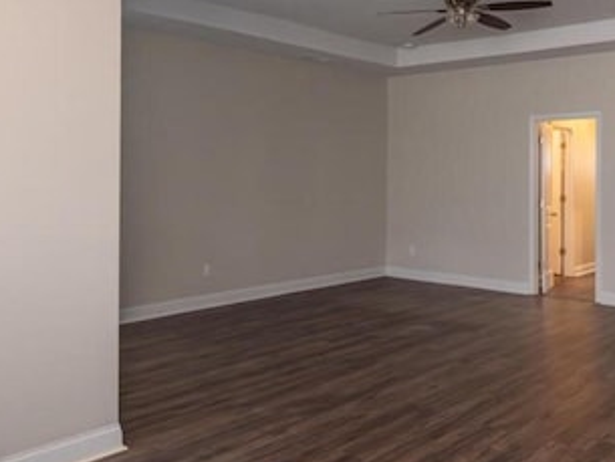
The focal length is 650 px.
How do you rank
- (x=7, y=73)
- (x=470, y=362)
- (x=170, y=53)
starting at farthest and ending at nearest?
(x=170, y=53)
(x=470, y=362)
(x=7, y=73)

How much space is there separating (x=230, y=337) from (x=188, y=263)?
1.30 meters

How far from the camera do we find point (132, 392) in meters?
4.40

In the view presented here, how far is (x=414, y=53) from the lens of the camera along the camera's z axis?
7525 mm

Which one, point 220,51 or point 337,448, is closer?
point 337,448

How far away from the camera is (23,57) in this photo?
3.05 m

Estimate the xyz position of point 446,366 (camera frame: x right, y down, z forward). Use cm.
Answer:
(102, 96, 482)

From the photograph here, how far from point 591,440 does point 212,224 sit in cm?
441

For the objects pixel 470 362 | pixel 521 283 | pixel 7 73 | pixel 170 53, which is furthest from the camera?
pixel 521 283

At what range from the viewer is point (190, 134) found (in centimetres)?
667

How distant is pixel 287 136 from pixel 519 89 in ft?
9.07

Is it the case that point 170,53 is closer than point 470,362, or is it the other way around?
point 470,362

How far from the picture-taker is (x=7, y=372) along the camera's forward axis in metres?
3.13

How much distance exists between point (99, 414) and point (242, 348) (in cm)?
200

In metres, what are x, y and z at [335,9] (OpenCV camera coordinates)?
(0.26, -2.05, 5.84)

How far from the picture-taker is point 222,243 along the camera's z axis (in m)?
7.04

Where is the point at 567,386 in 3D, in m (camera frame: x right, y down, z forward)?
(1.72, 1.01, 4.32)

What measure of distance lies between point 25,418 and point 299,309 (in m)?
3.82

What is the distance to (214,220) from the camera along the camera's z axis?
273 inches

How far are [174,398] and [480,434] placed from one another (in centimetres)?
188

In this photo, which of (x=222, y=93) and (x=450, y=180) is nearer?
(x=222, y=93)

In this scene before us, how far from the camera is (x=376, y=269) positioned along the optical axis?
8.81 meters

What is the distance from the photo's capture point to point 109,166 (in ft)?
11.1
